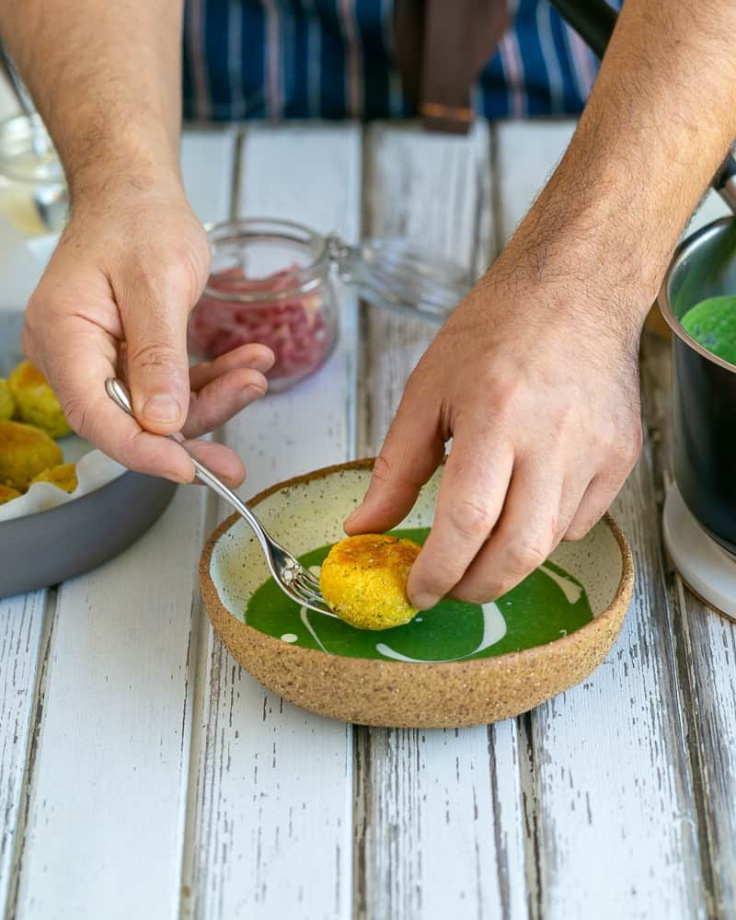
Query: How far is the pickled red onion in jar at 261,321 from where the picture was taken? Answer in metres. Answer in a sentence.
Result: From the viewpoint of this photo, the pickled red onion in jar at 261,321 is 0.946m away.
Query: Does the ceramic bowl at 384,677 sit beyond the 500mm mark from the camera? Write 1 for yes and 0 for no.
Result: 1
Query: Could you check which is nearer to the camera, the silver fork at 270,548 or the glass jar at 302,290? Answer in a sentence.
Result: Of the silver fork at 270,548 and the glass jar at 302,290, the shallower in depth is the silver fork.
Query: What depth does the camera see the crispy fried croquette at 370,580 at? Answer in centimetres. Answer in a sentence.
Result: The camera is separated from the crispy fried croquette at 370,580 by 75.4cm.
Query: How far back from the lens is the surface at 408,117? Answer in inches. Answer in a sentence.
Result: Along the camera's viewing axis, the surface at 408,117 is 47.5in out.
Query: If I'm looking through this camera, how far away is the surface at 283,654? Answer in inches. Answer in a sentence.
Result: The distance between the lens and the surface at 283,654 is 28.8in.
